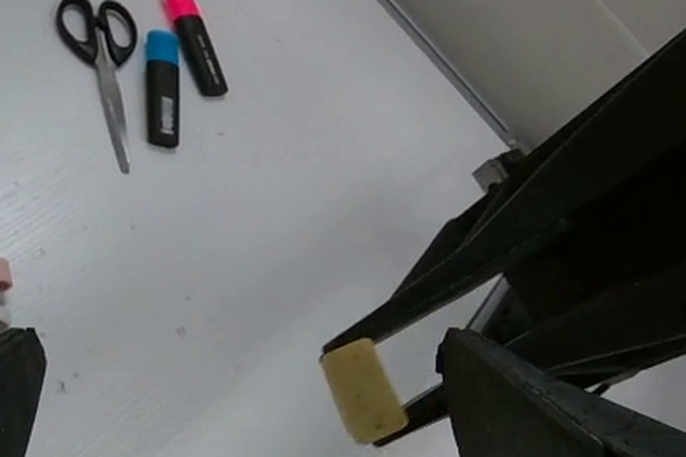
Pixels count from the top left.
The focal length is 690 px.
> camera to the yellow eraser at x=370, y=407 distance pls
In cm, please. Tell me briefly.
The yellow eraser at x=370, y=407 is at a depth of 15.5 cm.
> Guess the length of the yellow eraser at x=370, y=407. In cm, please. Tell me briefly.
The estimate for the length of the yellow eraser at x=370, y=407 is 2.2 cm.
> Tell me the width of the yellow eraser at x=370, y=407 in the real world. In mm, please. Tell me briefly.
For the yellow eraser at x=370, y=407, the width is 13 mm.
